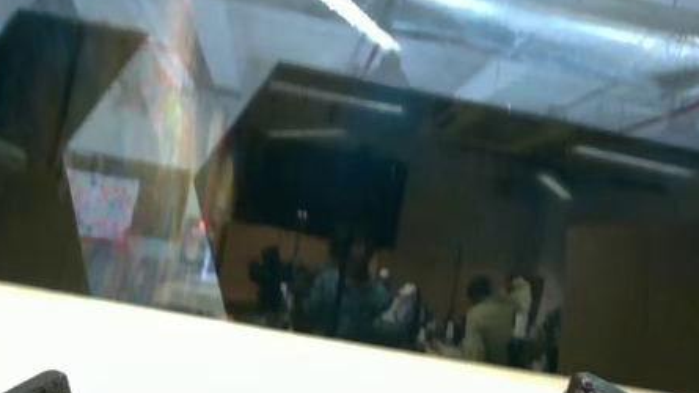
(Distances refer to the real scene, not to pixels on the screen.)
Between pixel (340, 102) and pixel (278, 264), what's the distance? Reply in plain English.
distance from pixel (340, 102) to pixel (278, 264) is roughly 0.284 meters
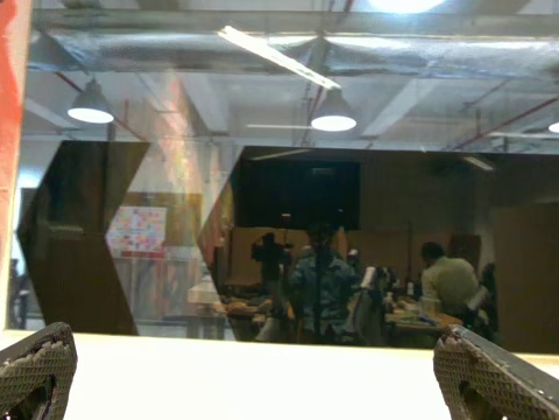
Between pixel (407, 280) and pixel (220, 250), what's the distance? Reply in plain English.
distance from pixel (407, 280) to pixel (220, 250) is roughly 0.408 meters
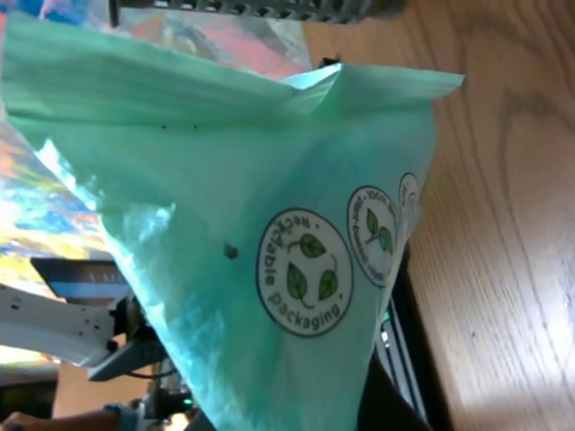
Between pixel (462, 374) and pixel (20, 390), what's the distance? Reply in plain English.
distance from pixel (462, 374) to pixel (20, 390) is roughly 3.482 meters
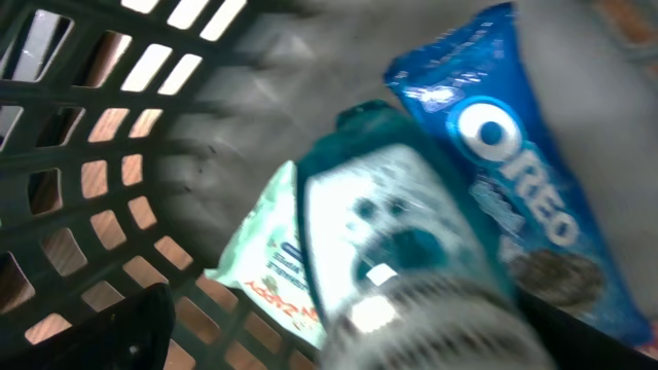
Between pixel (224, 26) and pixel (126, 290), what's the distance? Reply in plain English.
distance from pixel (224, 26) to pixel (126, 290) is roughly 0.134 meters
